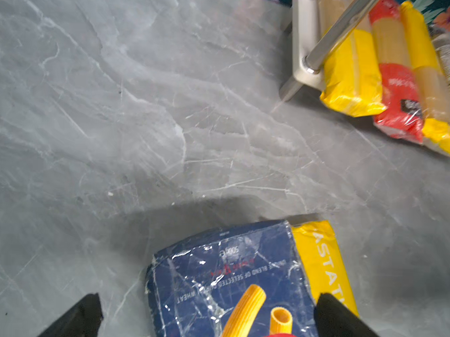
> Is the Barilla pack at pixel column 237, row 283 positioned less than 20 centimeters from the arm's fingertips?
Yes
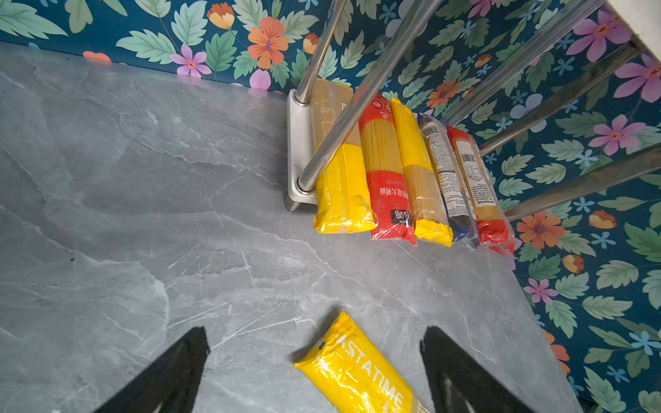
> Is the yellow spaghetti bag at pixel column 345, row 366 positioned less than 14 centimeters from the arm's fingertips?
No
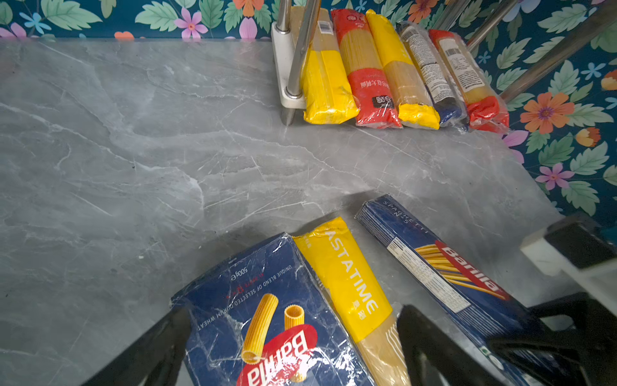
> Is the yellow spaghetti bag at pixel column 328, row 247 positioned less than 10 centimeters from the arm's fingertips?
No
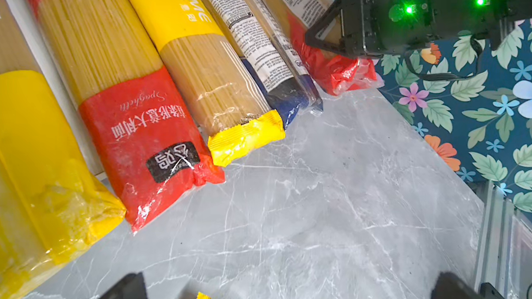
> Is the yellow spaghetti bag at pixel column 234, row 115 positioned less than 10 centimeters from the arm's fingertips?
No
